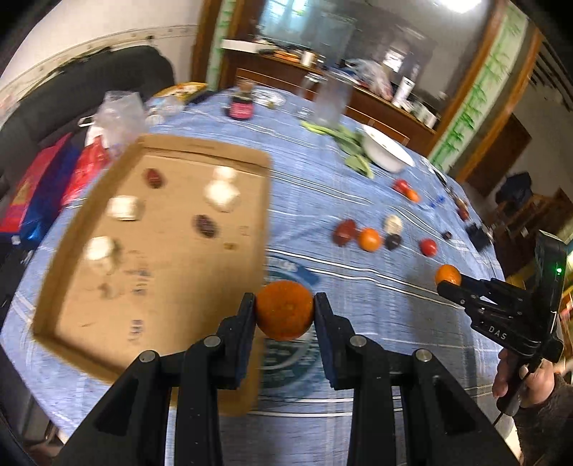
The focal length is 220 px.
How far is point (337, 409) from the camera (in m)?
0.156
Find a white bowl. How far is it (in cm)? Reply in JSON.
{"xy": [380, 148], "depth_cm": 40.5}
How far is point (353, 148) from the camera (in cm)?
44.6
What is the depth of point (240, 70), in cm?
92.9
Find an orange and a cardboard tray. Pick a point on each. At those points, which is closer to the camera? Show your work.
Orange: pixel (283, 311), depth ≈ 10.4 cm
Cardboard tray: pixel (118, 321), depth ≈ 14.4 cm
Compare the depths: 10.4 < 14.4
Closer: orange
